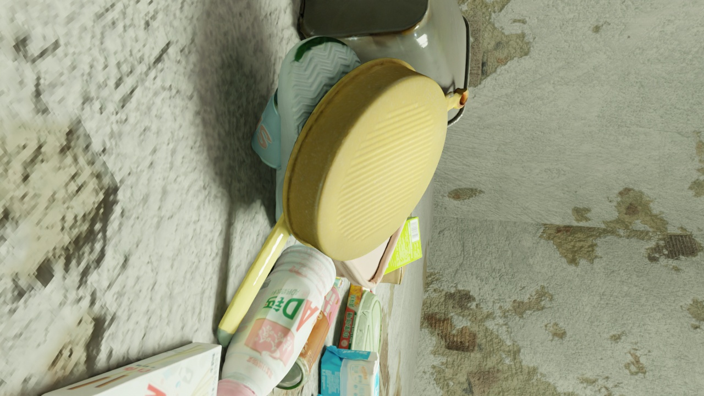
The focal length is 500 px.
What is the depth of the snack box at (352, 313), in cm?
96.5
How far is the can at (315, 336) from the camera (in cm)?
58.9
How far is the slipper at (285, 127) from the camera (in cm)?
50.4
